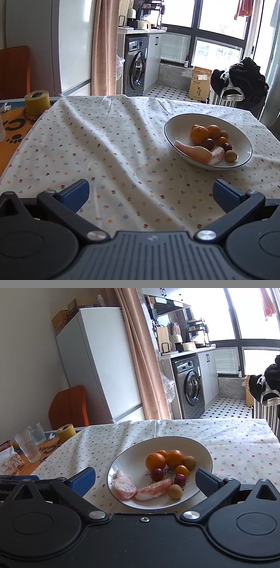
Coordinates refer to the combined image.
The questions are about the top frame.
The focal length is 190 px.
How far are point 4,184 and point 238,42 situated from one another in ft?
9.868

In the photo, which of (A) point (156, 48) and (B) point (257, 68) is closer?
(B) point (257, 68)

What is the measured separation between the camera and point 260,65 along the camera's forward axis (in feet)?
5.442

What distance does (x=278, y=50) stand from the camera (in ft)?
3.741

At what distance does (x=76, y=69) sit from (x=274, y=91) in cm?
142.5

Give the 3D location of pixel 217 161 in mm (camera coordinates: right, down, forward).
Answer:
(162, 46, 365)

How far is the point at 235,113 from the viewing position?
1.991ft

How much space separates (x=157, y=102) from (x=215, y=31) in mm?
2490

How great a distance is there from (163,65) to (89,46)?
1907 millimetres

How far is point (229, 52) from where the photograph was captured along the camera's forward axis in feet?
7.936

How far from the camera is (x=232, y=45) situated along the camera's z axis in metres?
2.303

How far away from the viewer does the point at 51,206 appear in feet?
0.252

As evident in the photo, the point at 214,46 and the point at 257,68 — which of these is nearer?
the point at 257,68

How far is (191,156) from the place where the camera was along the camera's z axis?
13.34 inches

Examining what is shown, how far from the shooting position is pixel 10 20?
819mm

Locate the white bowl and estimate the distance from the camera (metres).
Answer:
[246,153], 0.366 metres

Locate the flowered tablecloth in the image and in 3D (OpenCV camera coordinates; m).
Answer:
(109, 149), at (-0.062, 0.020, 0.374)

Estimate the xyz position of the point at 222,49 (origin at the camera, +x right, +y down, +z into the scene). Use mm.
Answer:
(1242, -1393, 2438)

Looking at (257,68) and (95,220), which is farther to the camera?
(257,68)
